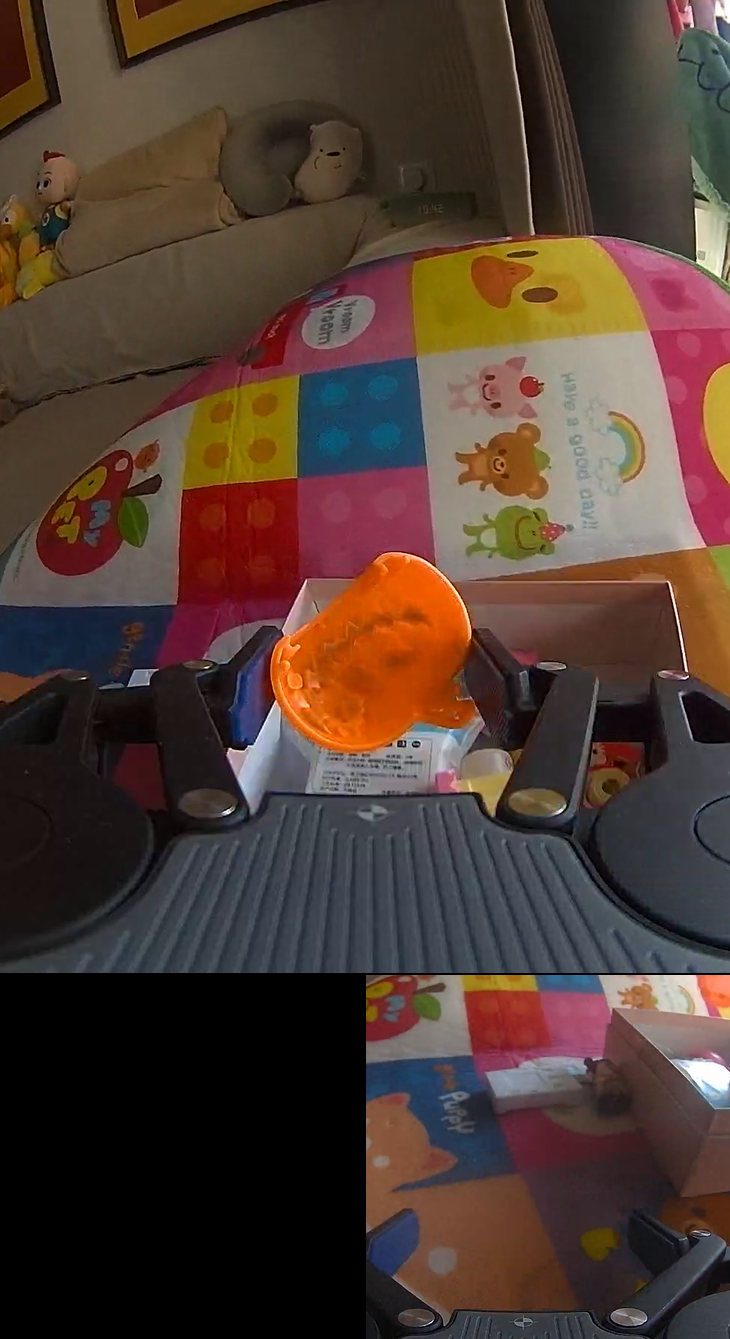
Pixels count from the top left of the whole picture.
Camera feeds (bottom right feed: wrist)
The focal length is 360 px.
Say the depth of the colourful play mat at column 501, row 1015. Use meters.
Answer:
0.416 m.
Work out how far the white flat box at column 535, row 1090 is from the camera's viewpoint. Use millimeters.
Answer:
294 mm.
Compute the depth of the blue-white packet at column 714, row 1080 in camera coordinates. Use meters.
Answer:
0.257 m.
